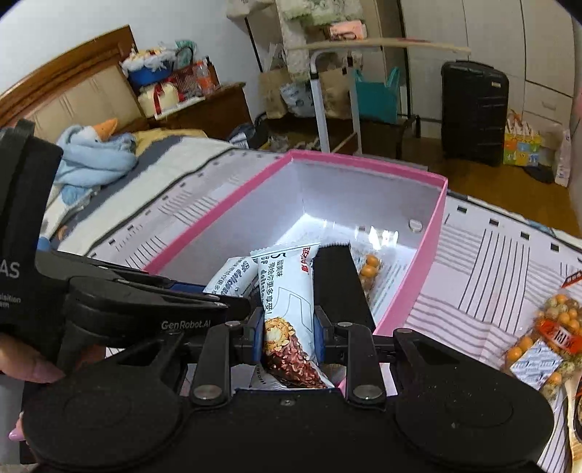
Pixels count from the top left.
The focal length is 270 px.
The z-distance from the camera to the surface at (518, 238) is twenty-seven centimetres.
The range from the camera to the pink box at (218, 215) is twenty-eight centimetres.
For the surface at (156, 110) versus the surface at (73, 134), the deeper object is the surface at (156, 110).
The real-world distance between the pink box at (218, 215) and the surface at (500, 180) is approximately one hundred thirty-six centimetres.
distance from the surface at (518, 238) to the surface at (174, 182) is roughly sixty-nine centimetres
The surface at (174, 182) has a depth from the camera of sixty centimetres.
Between the surface at (73, 134) and the surface at (156, 110), the distance is forty-two centimetres.
The distance of the surface at (441, 302) from the surface at (450, 392) is about twenty-three centimetres.
